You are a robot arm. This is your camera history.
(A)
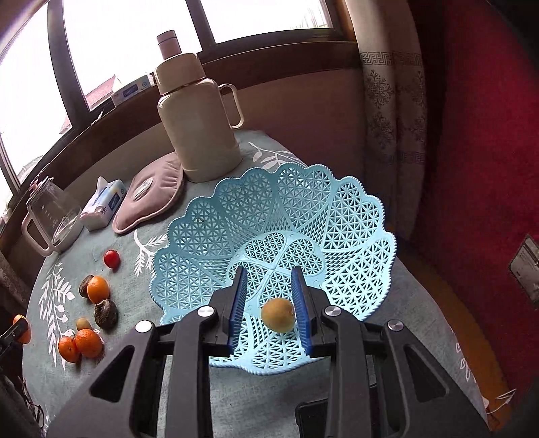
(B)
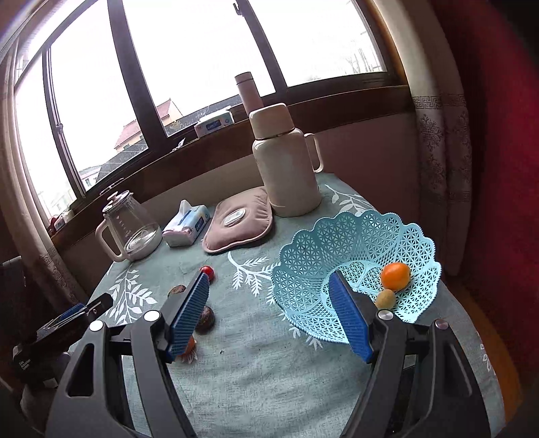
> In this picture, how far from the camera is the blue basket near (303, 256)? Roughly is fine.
Approximately 31 centimetres.
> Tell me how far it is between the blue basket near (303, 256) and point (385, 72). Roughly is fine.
Approximately 91 centimetres.
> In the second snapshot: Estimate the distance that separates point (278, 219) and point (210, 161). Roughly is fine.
Approximately 34 centimetres.
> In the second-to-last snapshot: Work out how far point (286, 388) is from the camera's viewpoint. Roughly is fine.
Approximately 12 centimetres.
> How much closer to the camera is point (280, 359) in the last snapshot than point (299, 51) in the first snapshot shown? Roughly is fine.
28 centimetres.
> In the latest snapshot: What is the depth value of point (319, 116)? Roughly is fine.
Approximately 63 centimetres.
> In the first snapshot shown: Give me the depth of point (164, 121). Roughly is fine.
Approximately 31 centimetres.
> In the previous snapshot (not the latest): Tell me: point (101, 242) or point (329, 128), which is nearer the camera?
Point (101, 242).
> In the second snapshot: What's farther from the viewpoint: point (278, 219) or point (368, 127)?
Point (368, 127).
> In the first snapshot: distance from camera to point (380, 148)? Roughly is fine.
Approximately 70 centimetres.
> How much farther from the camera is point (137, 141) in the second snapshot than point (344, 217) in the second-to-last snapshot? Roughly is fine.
52 centimetres.
